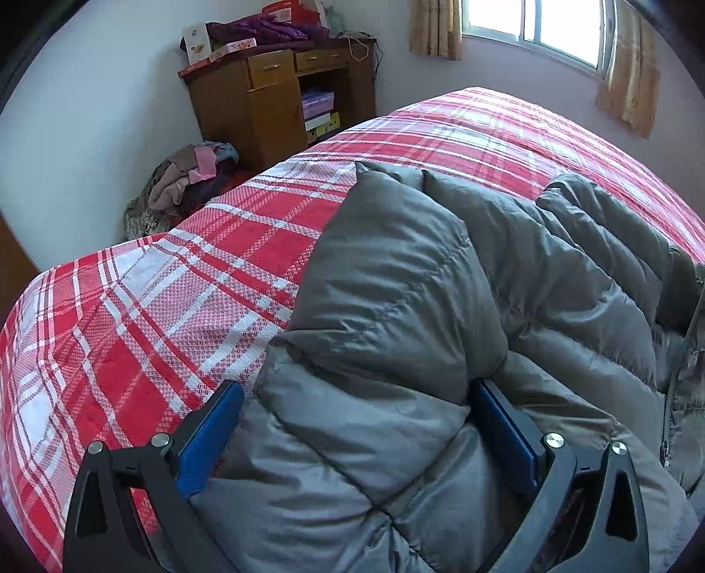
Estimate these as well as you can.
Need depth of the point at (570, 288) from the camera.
Approximately 8.8 centimetres
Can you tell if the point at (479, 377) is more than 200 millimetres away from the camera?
No
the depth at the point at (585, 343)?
Approximately 7.8 centimetres
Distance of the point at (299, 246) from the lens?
Approximately 15.3 centimetres
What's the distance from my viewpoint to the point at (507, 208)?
Approximately 10.1 centimetres
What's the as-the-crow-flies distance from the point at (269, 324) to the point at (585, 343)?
Approximately 13.7 centimetres
